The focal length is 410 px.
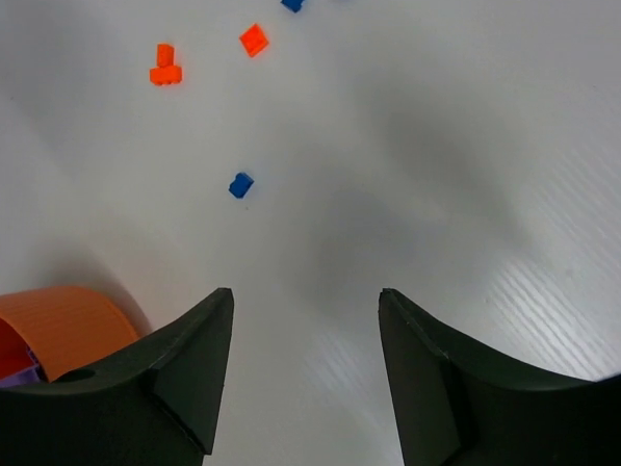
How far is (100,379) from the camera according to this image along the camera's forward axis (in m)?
0.071

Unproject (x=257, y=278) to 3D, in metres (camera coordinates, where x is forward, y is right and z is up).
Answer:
(0.295, -0.038, -0.033)

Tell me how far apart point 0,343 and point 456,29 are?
0.361 meters

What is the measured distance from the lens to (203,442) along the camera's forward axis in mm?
106

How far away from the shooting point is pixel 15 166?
0.371 metres

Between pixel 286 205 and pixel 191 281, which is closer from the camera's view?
pixel 286 205

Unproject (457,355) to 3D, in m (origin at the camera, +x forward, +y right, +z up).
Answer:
(0.085, 0.031, -0.026)

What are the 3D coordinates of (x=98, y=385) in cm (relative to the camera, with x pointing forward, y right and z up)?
(6.6, -3.5, -2.5)

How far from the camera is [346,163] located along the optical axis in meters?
0.267

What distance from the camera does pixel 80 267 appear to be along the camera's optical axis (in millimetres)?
352

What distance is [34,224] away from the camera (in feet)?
1.206

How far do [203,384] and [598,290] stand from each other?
0.222 m

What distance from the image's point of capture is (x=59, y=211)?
0.356 m

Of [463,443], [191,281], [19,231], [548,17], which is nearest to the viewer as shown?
[463,443]

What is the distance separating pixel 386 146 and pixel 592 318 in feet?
0.505

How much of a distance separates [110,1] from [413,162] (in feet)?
0.888

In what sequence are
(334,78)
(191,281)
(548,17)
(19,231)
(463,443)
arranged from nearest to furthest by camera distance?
1. (463,443)
2. (548,17)
3. (334,78)
4. (191,281)
5. (19,231)

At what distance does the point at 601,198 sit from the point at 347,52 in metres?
0.171

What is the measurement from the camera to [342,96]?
265 mm

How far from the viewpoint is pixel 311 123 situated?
0.897ft

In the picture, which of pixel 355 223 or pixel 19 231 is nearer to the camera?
pixel 355 223

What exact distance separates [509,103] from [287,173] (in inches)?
5.59

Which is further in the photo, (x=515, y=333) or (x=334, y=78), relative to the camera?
(x=334, y=78)
